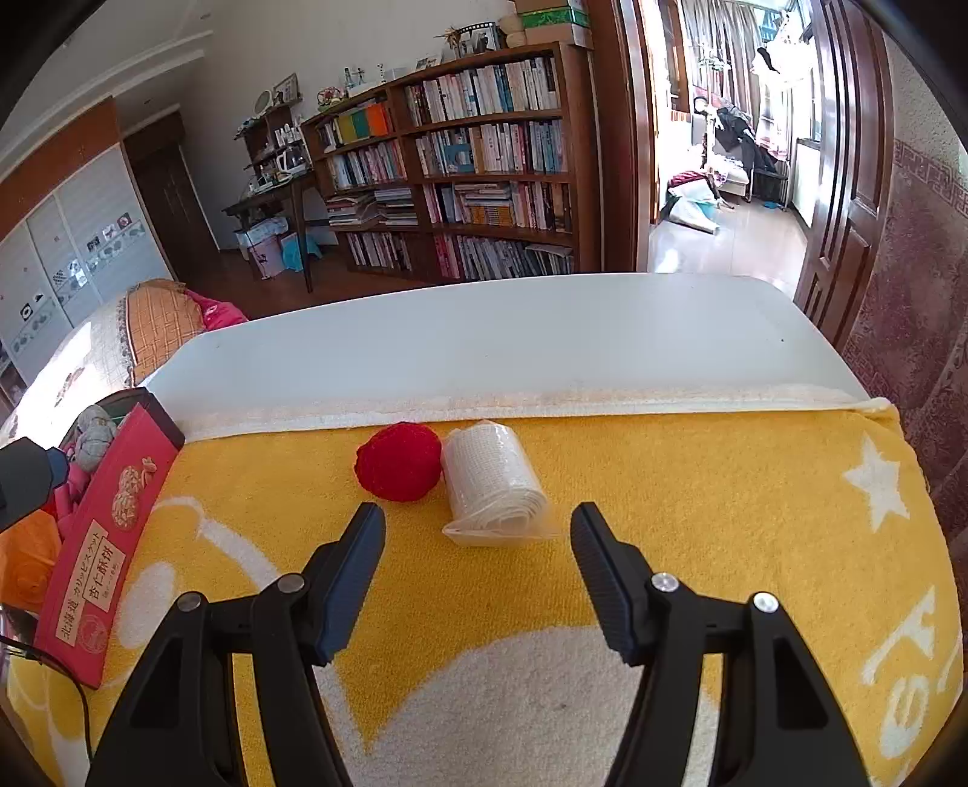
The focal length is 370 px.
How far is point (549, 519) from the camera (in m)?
0.157
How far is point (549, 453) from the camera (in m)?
0.182
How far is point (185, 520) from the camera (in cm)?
18.6
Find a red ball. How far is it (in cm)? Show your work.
Location: (398, 465)
Endpoints: (398, 423), (398, 501)
Size in the image = 501 - 423 = 78 px
Actual size: about 3.6 cm
Distance from the camera = focal length * actual size / size in the image = 370 * 3.6 / 78 = 17.1 cm
